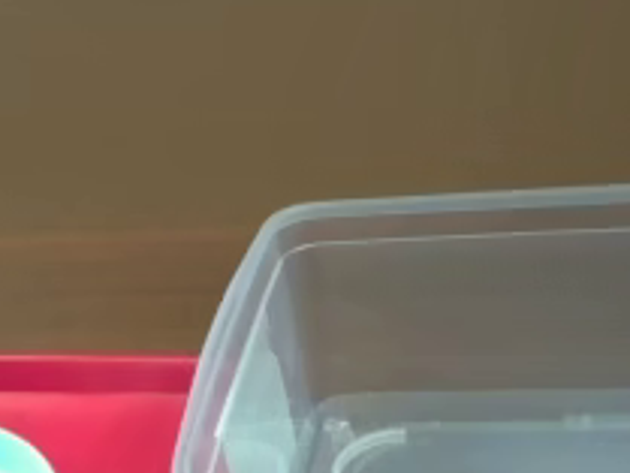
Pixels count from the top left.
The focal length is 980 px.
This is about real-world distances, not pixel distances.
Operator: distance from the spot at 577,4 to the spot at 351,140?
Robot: The distance of the spot at 577,4 from the spot at 351,140 is about 148 millimetres.
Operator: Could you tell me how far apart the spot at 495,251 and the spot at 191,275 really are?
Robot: Measured in 3D, the distance from the spot at 495,251 to the spot at 191,275 is 245 millimetres.
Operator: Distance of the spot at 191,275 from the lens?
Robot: The distance between the camera and the spot at 191,275 comes out to 573 millimetres.
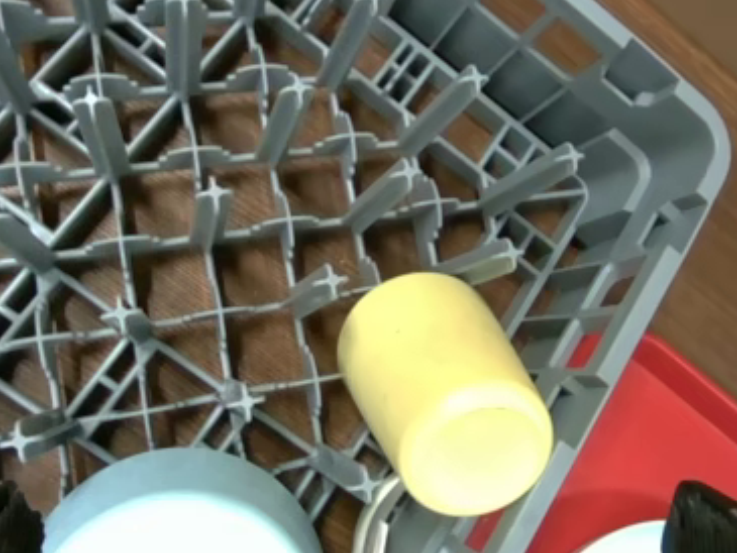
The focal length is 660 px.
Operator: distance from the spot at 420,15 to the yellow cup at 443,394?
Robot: The distance of the spot at 420,15 from the yellow cup at 443,394 is about 212 millimetres.
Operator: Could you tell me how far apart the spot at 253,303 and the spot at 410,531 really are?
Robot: Measured in 3D, the distance from the spot at 253,303 to the spot at 410,531 is 129 millimetres.
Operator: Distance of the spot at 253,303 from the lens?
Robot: The distance between the camera and the spot at 253,303 comes out to 321 millimetres.
